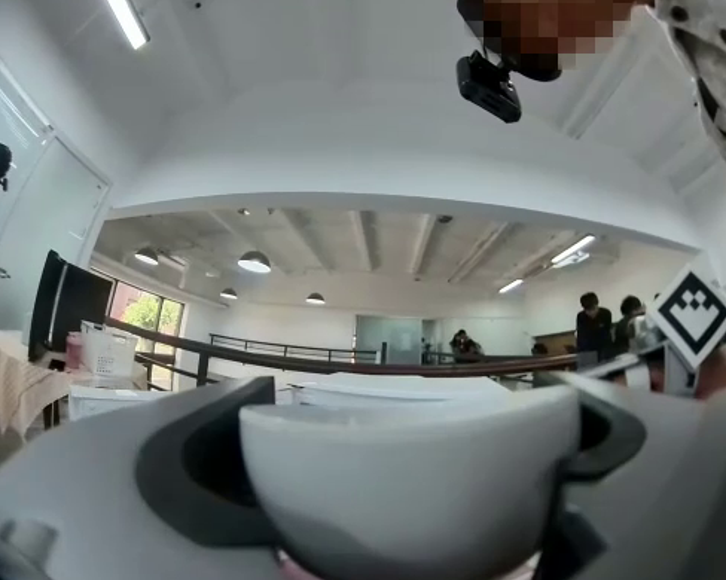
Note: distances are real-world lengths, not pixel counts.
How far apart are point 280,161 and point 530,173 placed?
2156 millimetres

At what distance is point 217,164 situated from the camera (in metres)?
1.771

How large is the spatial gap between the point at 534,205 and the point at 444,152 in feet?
2.851

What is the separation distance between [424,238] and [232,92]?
420.8 cm

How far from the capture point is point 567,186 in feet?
4.514

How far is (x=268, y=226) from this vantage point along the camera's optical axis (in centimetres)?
496.9

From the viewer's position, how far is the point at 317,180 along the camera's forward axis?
1582mm

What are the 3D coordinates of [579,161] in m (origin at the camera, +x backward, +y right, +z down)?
(-1.429, 2.202, -1.319)

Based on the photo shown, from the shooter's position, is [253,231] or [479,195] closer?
[479,195]

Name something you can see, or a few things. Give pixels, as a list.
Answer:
- white bowl [406, 482]

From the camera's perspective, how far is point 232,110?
1985mm

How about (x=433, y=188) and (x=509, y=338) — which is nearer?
(x=433, y=188)

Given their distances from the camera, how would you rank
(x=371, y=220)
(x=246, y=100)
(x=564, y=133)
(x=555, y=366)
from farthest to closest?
(x=371, y=220) > (x=246, y=100) > (x=564, y=133) > (x=555, y=366)

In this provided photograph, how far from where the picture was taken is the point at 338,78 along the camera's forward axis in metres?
1.856

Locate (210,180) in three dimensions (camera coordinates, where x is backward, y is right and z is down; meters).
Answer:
(-1.730, -1.397, -0.929)

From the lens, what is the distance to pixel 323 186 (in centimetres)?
156.2

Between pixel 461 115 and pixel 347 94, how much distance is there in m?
1.199

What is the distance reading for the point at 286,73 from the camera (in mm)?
1831
